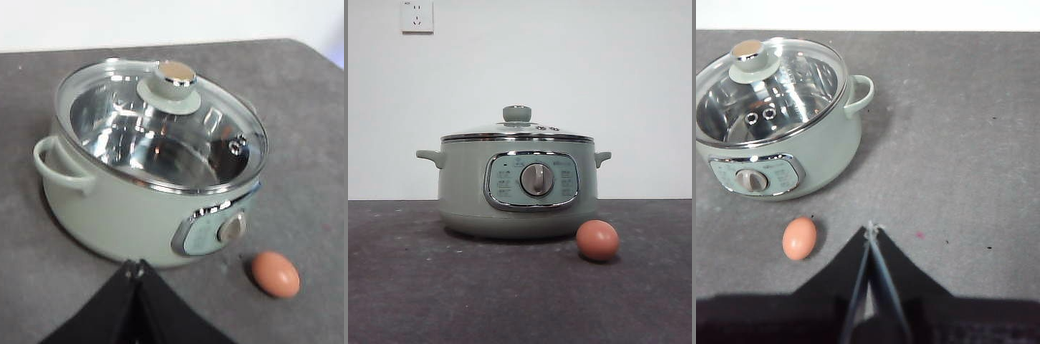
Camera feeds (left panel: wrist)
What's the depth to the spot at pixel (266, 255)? 52.1 centimetres
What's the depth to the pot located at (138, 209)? 41.1 centimetres
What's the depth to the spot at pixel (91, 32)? 84.3 centimetres
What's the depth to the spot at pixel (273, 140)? 76.8 centimetres
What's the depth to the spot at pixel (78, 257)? 48.2 centimetres
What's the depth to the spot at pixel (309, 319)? 50.5 centimetres
